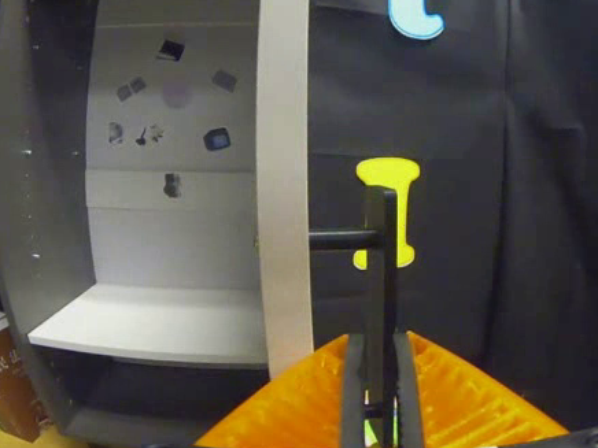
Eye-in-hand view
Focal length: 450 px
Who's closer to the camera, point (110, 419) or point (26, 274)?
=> It looks like point (26, 274) is nearer.
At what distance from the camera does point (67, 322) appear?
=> Somewhere near 22.5 inches.
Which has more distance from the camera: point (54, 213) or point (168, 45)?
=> Point (168, 45).
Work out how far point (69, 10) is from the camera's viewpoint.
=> I'd estimate 21.9 inches.
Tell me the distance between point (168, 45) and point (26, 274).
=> They're about 19.3 inches apart.
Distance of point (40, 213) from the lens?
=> It's about 21.7 inches away.
